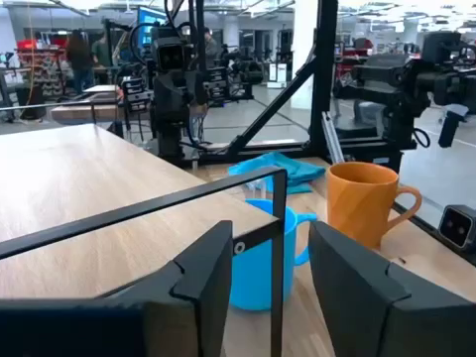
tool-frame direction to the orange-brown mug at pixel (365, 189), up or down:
down
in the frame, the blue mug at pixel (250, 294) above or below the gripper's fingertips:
below
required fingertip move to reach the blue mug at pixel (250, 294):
0.7 cm to the left / 15.0 cm down / 15.5 cm forward
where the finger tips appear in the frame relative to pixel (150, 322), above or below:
above
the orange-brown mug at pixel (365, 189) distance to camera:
39.6 cm
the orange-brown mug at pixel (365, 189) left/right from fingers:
13.5 cm to the right
